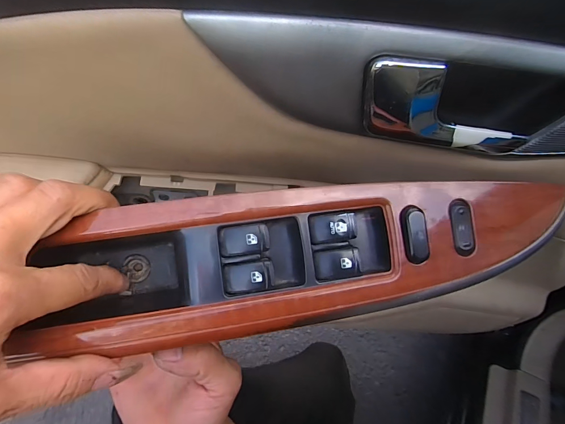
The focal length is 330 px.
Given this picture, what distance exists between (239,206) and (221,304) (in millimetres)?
58

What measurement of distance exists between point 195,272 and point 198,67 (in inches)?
4.54

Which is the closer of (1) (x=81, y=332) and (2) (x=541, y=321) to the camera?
(1) (x=81, y=332)

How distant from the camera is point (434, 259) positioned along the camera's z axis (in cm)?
21.0

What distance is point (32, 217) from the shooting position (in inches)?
6.13

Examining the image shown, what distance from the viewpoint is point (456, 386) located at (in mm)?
643

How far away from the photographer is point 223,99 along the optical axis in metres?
0.193

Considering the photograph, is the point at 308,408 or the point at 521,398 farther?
the point at 308,408

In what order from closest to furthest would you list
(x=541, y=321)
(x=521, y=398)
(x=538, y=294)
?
(x=538, y=294) → (x=521, y=398) → (x=541, y=321)

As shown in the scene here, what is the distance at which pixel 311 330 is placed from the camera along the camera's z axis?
922 mm

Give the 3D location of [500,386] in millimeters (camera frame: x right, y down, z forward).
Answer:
(371, 297, 572)

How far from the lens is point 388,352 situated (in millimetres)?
911

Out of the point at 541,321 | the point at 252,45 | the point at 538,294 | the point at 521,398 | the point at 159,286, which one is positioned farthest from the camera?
the point at 541,321

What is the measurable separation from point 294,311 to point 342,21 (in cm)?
15.5

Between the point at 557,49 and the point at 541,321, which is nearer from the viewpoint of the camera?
the point at 557,49

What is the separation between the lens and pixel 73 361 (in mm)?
171

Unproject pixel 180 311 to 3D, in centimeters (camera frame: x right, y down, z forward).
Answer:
(-5.9, 5.7, 19.0)

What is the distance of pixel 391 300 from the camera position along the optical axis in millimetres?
207

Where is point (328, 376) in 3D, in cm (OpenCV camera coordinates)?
(10.1, 36.6, 74.4)

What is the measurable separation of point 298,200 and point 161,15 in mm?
116

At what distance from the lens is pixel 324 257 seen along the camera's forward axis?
0.208 metres

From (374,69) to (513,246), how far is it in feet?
0.489

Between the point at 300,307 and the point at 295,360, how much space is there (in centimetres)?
62.4
